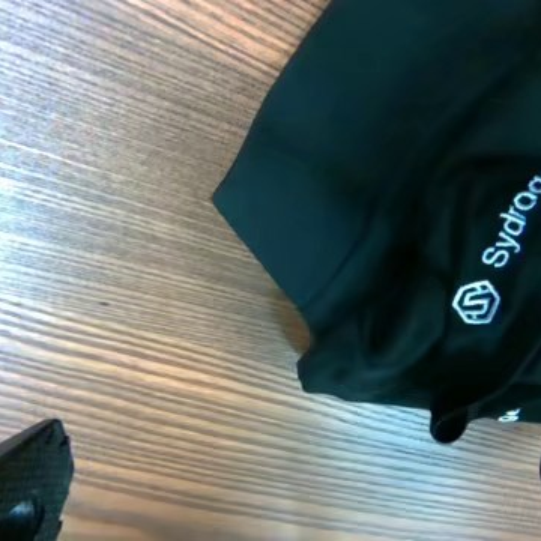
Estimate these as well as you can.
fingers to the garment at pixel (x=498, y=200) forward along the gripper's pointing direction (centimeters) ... 9.3
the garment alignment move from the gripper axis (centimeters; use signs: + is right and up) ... +6.6, +2.0
